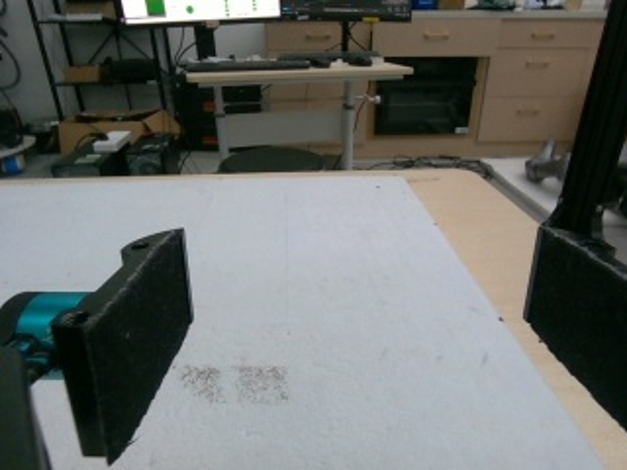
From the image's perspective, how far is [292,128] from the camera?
2.019 metres

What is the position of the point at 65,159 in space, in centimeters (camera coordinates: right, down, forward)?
(-92.4, -28.1, 157.8)

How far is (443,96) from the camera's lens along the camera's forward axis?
266.6 cm

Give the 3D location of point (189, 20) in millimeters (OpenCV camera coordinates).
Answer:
(-481, -829, 1635)

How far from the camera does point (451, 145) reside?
109.11 inches

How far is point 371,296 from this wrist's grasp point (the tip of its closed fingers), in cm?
15.2

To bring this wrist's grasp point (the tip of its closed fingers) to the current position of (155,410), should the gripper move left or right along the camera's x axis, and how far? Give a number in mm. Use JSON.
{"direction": "left", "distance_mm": 77}

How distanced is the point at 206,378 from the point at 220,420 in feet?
0.085

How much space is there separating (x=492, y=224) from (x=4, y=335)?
15.65 inches

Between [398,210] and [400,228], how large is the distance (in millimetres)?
37

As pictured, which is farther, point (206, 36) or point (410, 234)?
point (206, 36)

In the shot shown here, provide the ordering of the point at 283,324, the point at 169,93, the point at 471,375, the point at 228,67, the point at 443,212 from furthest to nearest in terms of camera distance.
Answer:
the point at 169,93
the point at 228,67
the point at 443,212
the point at 283,324
the point at 471,375

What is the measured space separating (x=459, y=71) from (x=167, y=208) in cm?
263.8

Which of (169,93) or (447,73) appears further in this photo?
(169,93)

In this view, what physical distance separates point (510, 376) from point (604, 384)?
0.425ft

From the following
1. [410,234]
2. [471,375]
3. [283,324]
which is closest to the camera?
[471,375]

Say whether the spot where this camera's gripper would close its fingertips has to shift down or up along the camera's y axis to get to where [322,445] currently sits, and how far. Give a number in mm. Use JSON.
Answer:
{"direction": "down", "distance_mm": 77}

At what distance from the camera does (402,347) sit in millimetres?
218

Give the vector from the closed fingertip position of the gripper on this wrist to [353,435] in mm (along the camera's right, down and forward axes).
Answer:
(7, 75, 59)

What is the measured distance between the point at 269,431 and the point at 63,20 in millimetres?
3357

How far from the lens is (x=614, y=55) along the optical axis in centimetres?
96.3

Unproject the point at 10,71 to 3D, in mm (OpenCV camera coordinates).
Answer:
(-2115, -1144, 2949)

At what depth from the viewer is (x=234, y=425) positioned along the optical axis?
0.580 feet

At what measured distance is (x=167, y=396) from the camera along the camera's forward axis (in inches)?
7.52

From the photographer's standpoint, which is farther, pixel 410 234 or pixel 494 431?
pixel 410 234

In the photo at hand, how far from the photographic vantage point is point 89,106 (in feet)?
10.302

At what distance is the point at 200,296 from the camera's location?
10.26 inches
